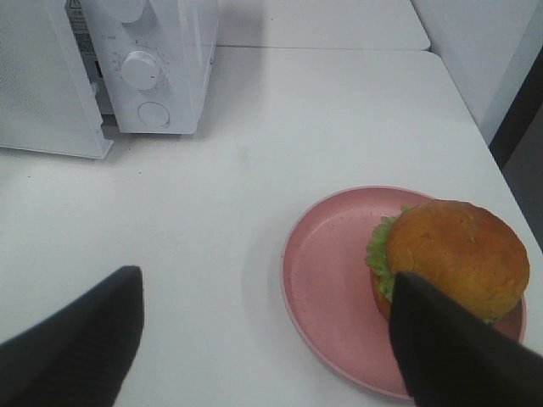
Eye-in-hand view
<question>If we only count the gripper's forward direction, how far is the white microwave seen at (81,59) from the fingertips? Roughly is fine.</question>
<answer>~344 millimetres</answer>
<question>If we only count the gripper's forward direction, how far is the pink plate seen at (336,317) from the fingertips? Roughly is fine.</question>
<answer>~206 millimetres</answer>
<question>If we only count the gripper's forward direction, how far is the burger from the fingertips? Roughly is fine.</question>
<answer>~175 millimetres</answer>
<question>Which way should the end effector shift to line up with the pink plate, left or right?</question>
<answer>right</answer>
